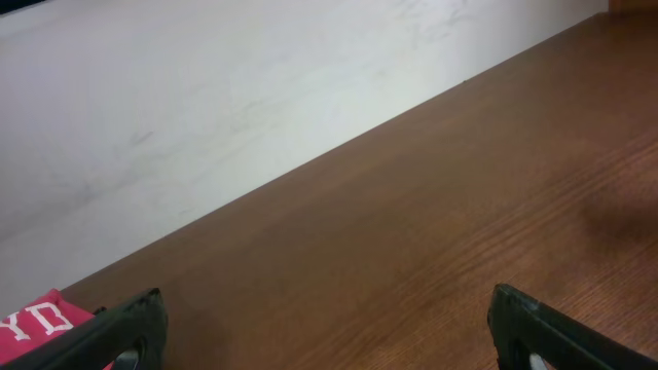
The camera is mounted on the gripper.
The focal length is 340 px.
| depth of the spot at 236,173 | 0.614 meters. |
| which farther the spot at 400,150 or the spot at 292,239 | The spot at 400,150. |
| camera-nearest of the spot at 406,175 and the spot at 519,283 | The spot at 519,283. |
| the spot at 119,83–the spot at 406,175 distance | 0.451 meters. |
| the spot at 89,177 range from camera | 0.523 meters. |
